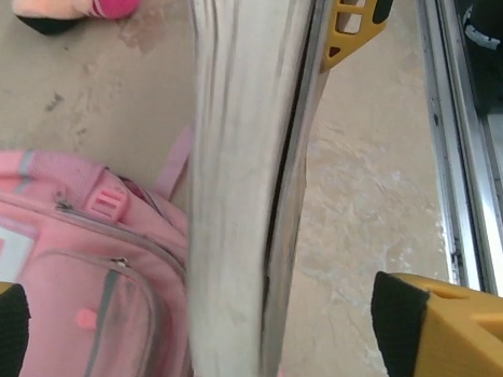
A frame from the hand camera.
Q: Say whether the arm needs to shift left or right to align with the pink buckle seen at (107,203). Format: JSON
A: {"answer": "left"}
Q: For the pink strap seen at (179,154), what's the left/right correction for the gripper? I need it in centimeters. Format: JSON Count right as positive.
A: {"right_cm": -1.7}
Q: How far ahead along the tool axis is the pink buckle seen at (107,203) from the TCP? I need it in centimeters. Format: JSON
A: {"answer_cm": 26.0}
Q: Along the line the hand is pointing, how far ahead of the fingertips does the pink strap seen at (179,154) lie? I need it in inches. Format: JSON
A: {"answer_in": 12.8}
